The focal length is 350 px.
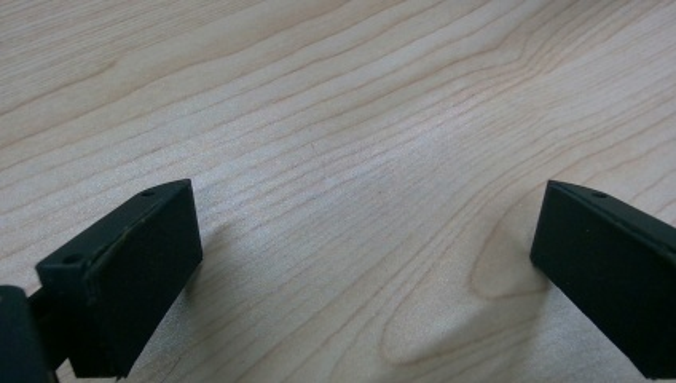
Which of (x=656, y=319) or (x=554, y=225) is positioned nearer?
(x=656, y=319)

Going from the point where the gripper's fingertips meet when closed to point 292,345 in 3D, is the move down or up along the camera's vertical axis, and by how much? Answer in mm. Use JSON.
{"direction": "down", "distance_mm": 47}

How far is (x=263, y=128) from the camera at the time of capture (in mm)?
152

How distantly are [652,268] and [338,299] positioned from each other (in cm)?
8.8

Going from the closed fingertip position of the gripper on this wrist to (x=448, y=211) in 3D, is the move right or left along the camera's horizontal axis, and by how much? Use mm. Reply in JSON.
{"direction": "right", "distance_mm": 35}

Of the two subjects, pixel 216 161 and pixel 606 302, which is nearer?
pixel 606 302

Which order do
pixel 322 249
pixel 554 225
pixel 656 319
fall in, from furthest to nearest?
pixel 322 249 > pixel 554 225 > pixel 656 319

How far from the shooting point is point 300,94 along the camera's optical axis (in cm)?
16.0

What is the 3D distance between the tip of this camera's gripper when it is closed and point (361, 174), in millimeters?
35

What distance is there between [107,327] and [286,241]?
0.075 metres

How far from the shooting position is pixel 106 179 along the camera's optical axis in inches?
5.53

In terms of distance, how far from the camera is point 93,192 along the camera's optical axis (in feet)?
0.453

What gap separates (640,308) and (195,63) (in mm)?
183

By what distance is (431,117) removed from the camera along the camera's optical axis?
156 millimetres

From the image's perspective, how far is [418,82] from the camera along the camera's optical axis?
16.3 centimetres

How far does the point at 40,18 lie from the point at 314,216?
0.178 metres

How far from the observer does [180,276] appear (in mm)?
86

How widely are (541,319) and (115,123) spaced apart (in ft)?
0.617

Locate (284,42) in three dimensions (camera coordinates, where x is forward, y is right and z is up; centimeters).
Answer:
(17.2, -2.6, 7.4)

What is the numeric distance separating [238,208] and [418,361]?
0.285ft

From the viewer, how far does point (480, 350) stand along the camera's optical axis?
11.9cm

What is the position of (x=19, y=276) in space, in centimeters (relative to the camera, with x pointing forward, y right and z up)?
(12.6, -11.6, -3.1)

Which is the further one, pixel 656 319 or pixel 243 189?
pixel 243 189

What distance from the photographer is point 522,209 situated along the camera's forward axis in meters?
0.139

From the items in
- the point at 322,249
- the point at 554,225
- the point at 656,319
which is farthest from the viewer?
the point at 322,249

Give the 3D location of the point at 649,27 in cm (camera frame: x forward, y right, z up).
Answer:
(17.8, 16.2, 8.4)

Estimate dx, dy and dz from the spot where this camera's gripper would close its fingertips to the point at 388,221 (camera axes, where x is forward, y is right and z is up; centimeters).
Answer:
(2.5, 1.0, -0.5)
